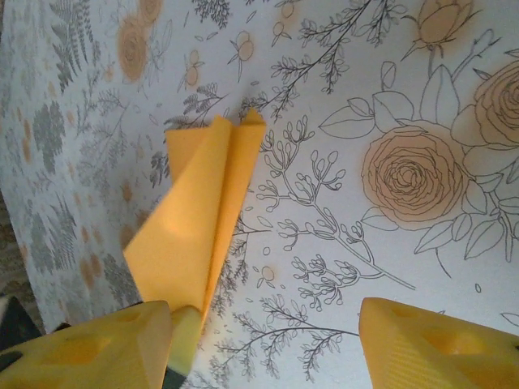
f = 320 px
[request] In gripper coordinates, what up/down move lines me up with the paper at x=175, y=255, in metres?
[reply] The gripper should go 0.037 metres down.
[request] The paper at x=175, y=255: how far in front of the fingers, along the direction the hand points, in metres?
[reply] Estimated 0.080 metres.
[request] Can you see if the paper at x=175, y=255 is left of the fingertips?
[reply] yes
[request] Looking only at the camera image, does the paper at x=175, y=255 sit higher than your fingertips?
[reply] Yes.
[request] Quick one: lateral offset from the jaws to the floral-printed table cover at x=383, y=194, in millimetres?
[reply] Around 50 millimetres right.
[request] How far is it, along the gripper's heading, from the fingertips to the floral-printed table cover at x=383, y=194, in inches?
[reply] About 1.9 inches.
